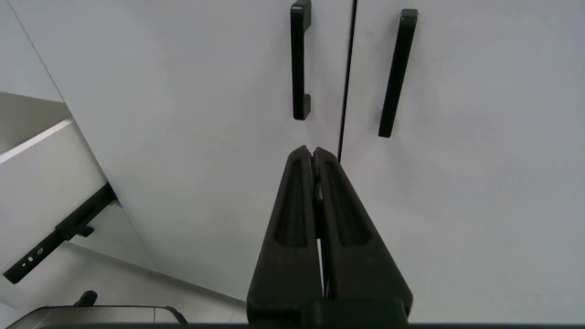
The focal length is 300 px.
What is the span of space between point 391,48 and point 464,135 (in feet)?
0.328

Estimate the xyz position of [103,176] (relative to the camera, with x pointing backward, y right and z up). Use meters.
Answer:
(-0.518, -0.332, -0.010)

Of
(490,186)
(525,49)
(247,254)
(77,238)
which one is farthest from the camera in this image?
(77,238)

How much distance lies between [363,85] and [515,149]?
0.455 feet

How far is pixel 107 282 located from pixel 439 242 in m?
0.810

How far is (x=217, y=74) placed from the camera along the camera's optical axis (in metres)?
0.300

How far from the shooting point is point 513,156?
0.848 feet

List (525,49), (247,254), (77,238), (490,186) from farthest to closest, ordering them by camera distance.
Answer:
(77,238) → (247,254) → (490,186) → (525,49)

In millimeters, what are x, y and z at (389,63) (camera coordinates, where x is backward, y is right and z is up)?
(-240, 76, 86)

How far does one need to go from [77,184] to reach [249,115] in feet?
1.146

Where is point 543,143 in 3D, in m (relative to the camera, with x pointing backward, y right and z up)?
(-0.244, 0.203, 0.023)

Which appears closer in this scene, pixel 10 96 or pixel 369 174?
pixel 369 174

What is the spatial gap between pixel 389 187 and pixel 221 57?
0.216 m

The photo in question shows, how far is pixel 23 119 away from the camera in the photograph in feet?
1.552

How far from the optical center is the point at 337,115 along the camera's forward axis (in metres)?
0.285

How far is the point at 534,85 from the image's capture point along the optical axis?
220 mm

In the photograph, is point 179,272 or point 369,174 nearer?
point 369,174

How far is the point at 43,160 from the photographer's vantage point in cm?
42.3

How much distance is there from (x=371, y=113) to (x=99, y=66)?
1.036 ft

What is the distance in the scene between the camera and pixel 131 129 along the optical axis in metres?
0.400

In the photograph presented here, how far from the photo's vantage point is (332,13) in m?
0.230

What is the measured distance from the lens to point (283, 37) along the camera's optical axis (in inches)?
10.02
